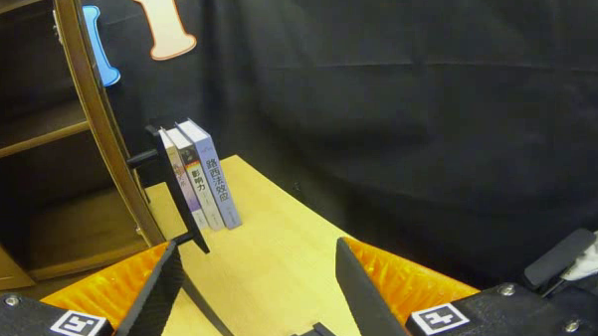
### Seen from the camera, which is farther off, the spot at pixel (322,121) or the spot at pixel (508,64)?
the spot at pixel (322,121)

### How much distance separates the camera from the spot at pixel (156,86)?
about 37.5 inches

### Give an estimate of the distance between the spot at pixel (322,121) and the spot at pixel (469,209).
about 17.6 inches

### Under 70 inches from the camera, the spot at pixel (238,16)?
yes

